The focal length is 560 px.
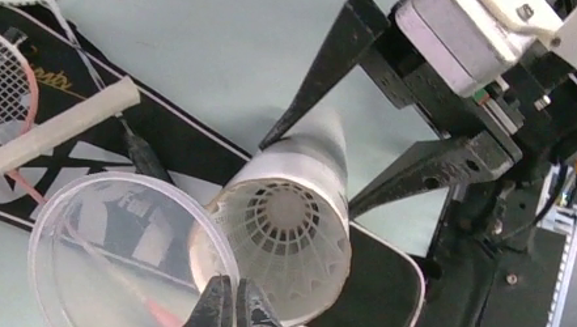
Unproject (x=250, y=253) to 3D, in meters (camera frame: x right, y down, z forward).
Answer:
(-0.019, 0.043, 0.267)

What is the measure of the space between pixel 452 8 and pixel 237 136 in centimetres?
43.2

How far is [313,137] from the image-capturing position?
1.129ft

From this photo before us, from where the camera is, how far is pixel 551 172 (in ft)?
2.02

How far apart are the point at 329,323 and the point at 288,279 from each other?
0.27m

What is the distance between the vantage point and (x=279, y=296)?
0.25 meters

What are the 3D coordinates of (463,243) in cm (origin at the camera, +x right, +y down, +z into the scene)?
(17.4, 8.2, 57.2)

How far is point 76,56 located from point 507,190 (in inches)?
19.52

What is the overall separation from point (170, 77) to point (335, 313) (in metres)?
0.33

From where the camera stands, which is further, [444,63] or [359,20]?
[359,20]

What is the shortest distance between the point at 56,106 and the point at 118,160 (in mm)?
106

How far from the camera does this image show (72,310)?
15.4 cm

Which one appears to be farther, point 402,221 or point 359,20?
point 402,221

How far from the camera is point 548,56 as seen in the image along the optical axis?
208 millimetres

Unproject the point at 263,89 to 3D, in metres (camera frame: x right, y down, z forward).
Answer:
(-0.030, -0.084, 0.659)

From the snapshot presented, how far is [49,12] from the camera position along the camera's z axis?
68.0 cm

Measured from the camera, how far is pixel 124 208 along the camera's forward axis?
166 millimetres

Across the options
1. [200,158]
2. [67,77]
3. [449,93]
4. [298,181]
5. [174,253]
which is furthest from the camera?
[67,77]

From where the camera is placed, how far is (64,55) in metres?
0.65

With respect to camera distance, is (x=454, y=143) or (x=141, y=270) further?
(x=454, y=143)

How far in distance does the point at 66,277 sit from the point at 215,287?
56mm

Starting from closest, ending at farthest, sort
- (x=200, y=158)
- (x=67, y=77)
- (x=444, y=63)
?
(x=444, y=63)
(x=200, y=158)
(x=67, y=77)

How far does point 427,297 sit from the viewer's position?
1.759 feet
